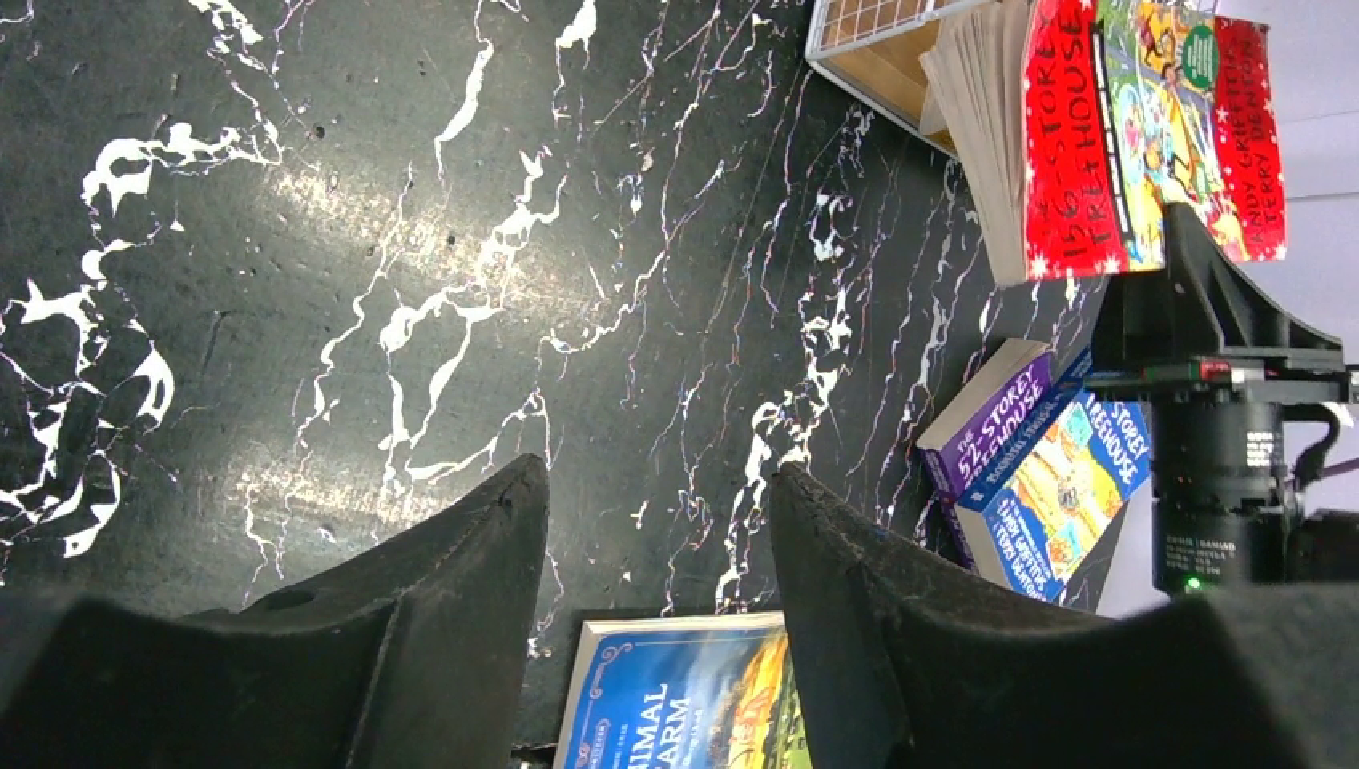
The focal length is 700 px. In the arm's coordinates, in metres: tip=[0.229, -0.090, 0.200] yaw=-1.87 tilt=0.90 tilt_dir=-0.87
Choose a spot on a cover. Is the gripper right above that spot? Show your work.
Cover: at (1148, 112)
Where the gripper would land: (420, 377)
Gap right in the picture ≈ 0.318 m
Gap up in the picture ≈ 0.125 m
Picture right, in the arm's axes = (cos(yaw), sin(yaw)) = (cos(-1.87), sin(-1.87)) = (-0.295, -0.956)
Picture up, in the arm's axes = (-sin(yaw), cos(yaw)) = (0.956, -0.295)
Move = gap right × picture right + gap up × picture up = 0.318 × (-0.295, -0.956) + 0.125 × (0.956, -0.295) = (0.026, -0.341) m
Target = tip + move = (0.229, -0.090) + (0.026, -0.341) = (0.255, -0.431) m
Distance to move = √(0.026² + (-0.341)²) = 0.342 m
Lined up (within 0.02 m)? 0.342 ≥ 0.02, so no
